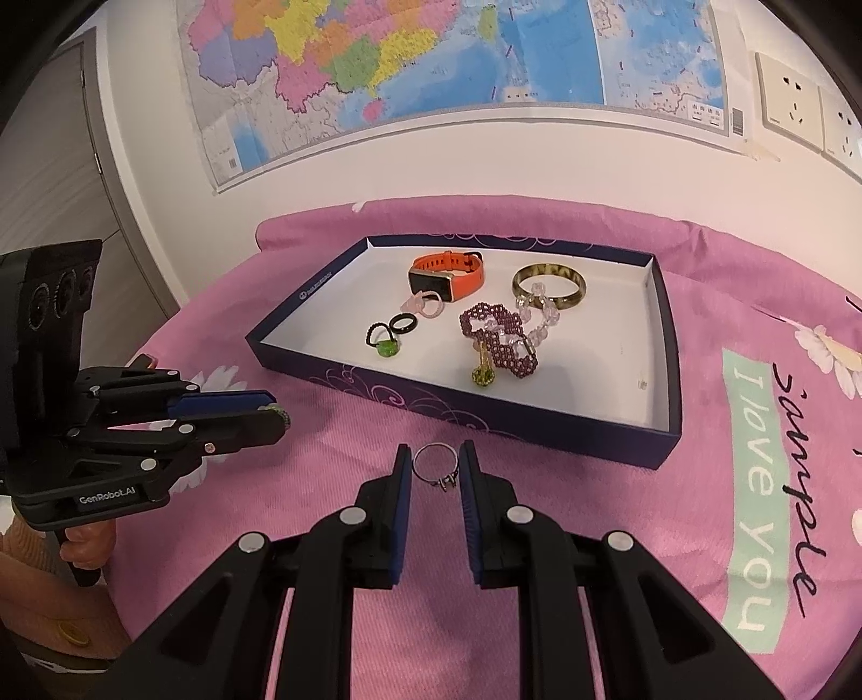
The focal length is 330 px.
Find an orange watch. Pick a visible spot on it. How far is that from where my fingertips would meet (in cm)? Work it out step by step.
Where the fingertips would meet: pixel (435, 463), depth ≈ 12.9 cm
Orange watch: pixel (432, 273), depth ≈ 25.9 cm
Ahead = object depth - fingertip depth = 25.9 - 12.9 = 13.0 cm
Right of the fingertips ≈ -0.2 cm
Down from the fingertips ≈ -11.7 cm
Straight-line distance = sqrt(ahead^2 + right^2 + down^2) = sqrt(13.0^2 + (-0.2)^2 + (-11.7)^2) = 17.5 cm
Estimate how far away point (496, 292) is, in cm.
26.7
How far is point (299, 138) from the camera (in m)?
0.395
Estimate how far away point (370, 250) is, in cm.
35.0
